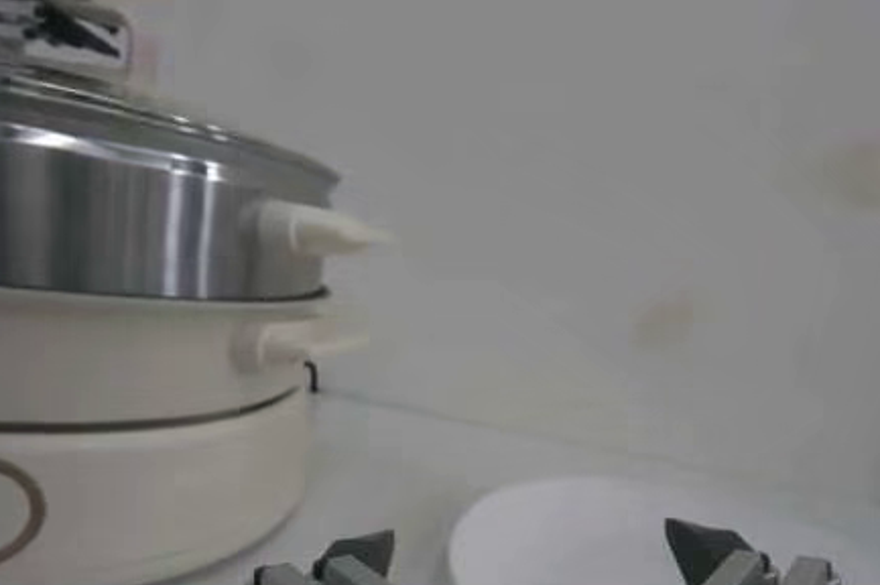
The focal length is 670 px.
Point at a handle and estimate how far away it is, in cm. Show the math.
Pixel: (309, 230)
Opposite edges: (259, 220), (372, 243)
Apparent size = √((372 − 259)² + (243 − 220)²) = 115 px
Actual size ≈ 5.8 cm
Distance from the camera = focal length × actual size ÷ apparent size = 670 × 5.8 ÷ 115 = 33.8 cm
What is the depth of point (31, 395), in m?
0.277
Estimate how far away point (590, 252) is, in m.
0.681
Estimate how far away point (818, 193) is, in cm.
64.7
